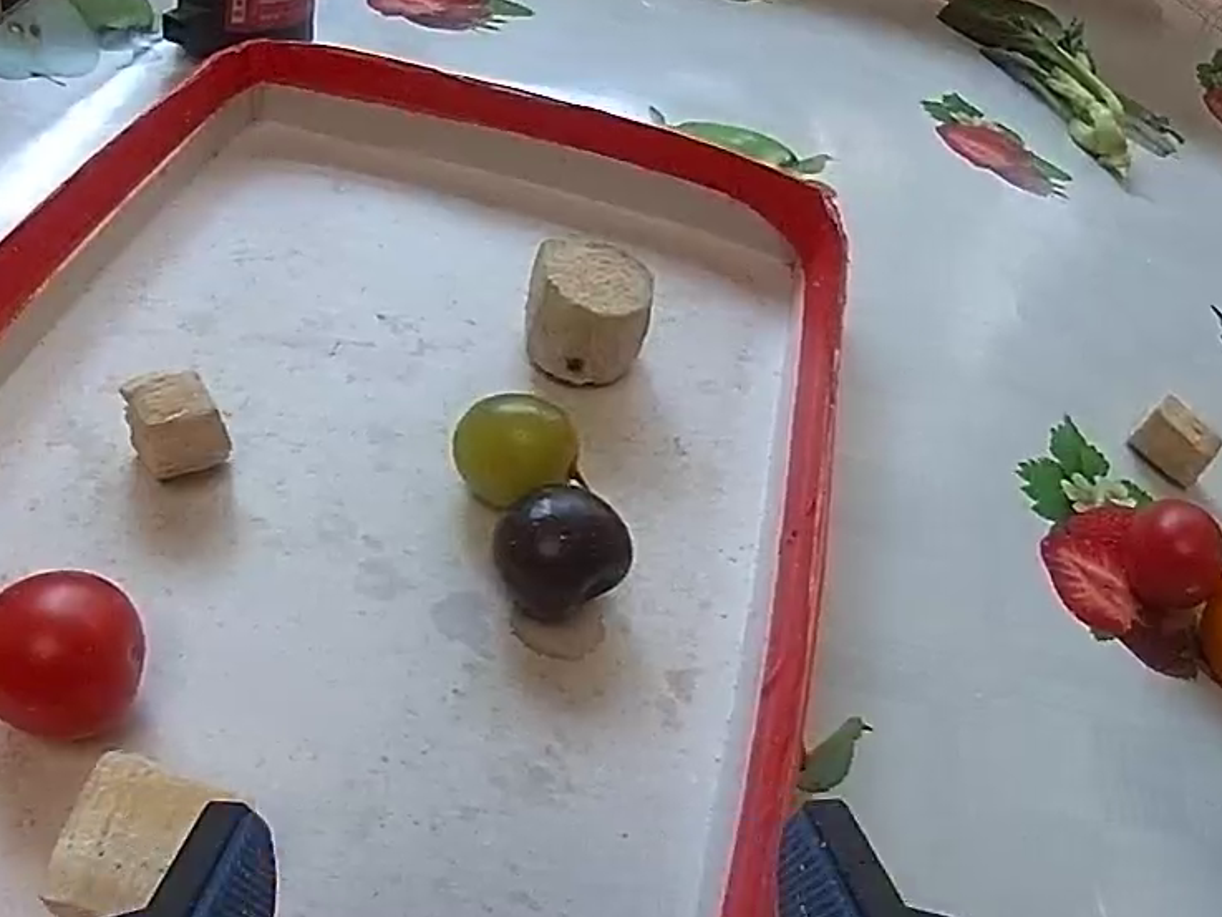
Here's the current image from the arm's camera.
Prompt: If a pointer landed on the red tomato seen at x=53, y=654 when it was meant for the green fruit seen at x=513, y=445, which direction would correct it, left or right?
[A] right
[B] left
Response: A

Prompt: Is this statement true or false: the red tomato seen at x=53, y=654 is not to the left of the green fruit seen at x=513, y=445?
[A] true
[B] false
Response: B

